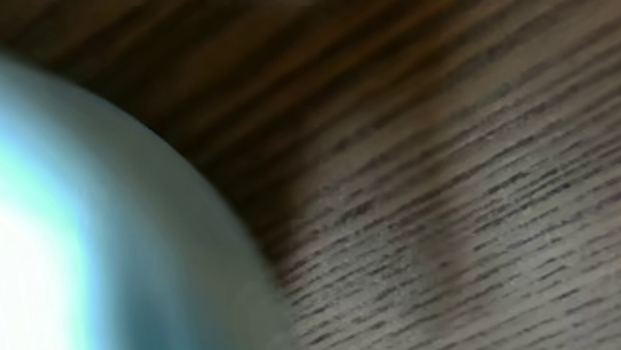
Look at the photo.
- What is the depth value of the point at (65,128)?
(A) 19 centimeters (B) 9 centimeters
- (B)
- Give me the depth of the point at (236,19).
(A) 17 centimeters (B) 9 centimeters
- (B)
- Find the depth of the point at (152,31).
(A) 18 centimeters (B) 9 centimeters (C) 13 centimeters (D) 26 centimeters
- (B)
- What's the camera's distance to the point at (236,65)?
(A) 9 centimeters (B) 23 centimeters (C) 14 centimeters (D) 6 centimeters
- (A)
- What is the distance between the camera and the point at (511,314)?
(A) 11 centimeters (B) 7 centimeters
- (A)
